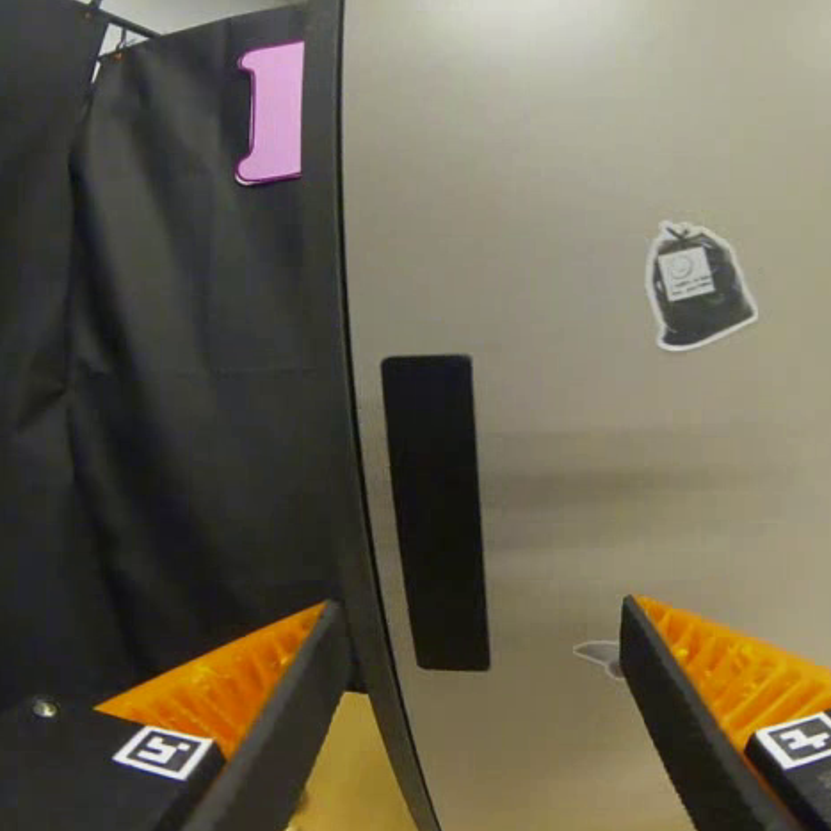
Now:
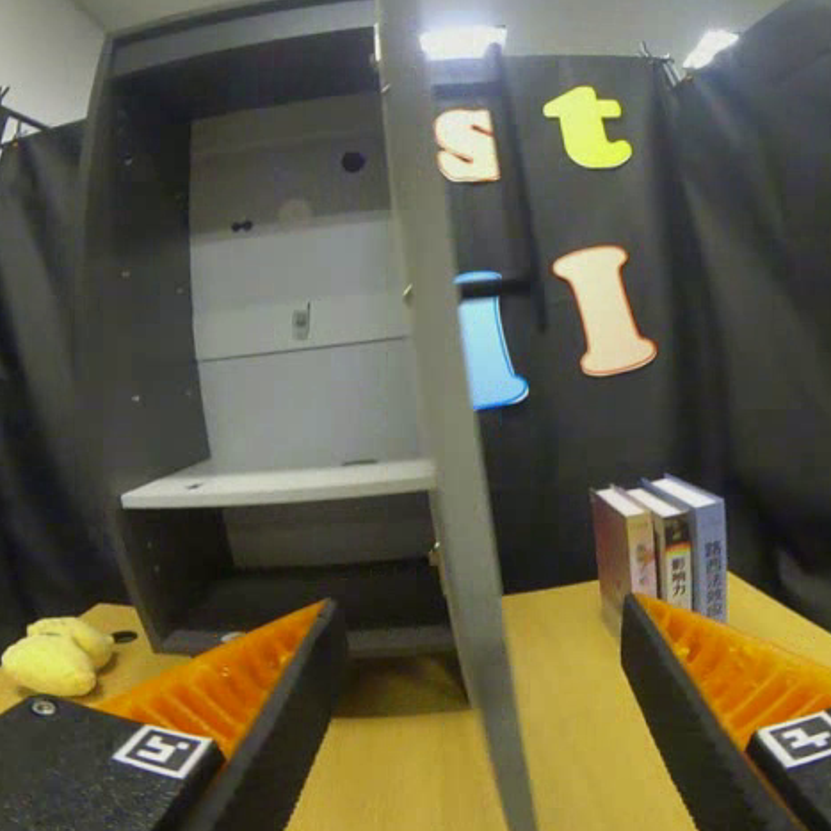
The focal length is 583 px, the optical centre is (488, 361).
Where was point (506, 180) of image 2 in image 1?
hidden
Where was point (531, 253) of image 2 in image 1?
hidden
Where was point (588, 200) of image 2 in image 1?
hidden
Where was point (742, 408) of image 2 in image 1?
out of view
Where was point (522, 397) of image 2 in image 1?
hidden
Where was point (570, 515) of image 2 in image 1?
hidden
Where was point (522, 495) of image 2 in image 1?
hidden
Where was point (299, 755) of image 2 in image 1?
on the gripper
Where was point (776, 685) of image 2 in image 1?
on the gripper
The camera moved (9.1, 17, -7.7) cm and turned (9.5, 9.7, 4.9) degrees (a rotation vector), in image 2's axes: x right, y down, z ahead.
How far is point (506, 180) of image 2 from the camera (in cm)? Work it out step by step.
Same point in image 1: hidden, so can't triangulate
Depth ≈ 112.5 cm
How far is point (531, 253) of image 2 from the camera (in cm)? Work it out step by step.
Same point in image 1: hidden, so can't triangulate
Depth ≈ 110.9 cm
